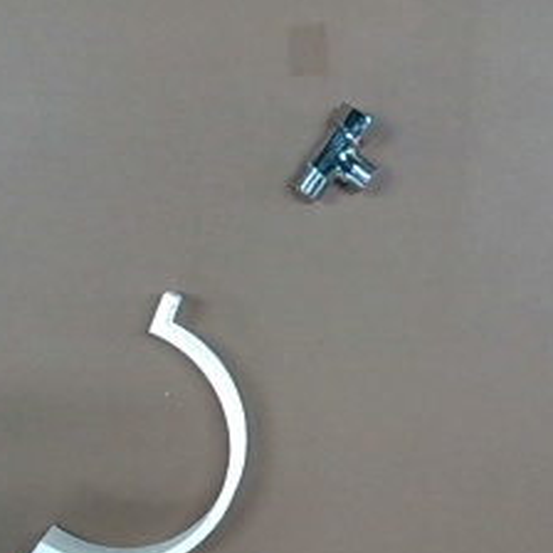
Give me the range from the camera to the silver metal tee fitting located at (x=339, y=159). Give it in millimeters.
562 mm
